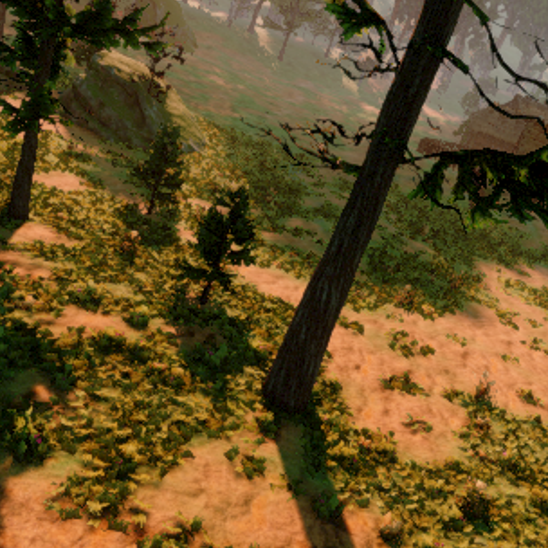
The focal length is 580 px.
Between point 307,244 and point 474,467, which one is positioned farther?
point 307,244

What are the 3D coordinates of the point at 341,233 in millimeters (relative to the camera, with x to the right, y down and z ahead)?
(1331, -807, 10880)

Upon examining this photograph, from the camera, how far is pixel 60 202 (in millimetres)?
19642

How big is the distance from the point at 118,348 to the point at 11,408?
2873 millimetres

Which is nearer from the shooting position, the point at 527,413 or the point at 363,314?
the point at 527,413

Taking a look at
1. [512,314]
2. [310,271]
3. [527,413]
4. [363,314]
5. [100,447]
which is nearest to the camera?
[100,447]

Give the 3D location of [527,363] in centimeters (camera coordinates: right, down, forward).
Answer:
(857, 296, 1887)

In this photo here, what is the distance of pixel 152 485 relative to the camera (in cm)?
933

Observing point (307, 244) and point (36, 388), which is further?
point (307, 244)

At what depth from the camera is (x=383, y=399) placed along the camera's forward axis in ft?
48.0

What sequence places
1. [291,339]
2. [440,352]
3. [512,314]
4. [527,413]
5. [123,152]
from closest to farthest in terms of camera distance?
[291,339] → [527,413] → [440,352] → [512,314] → [123,152]

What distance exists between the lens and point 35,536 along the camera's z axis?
313 inches

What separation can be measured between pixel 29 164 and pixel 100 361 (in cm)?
736

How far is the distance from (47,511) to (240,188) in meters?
8.20

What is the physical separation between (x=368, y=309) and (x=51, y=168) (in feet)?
42.8

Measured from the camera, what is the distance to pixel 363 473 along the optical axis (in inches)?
449

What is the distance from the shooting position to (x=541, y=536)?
10.9 metres

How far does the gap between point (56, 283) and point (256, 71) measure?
5740 centimetres

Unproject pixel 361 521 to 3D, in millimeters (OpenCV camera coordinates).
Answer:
(1553, 4150, 10172)

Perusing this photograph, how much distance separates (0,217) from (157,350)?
694cm

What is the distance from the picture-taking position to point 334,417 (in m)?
12.5

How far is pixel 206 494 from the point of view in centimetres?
953

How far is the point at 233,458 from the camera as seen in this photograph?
34.1 ft
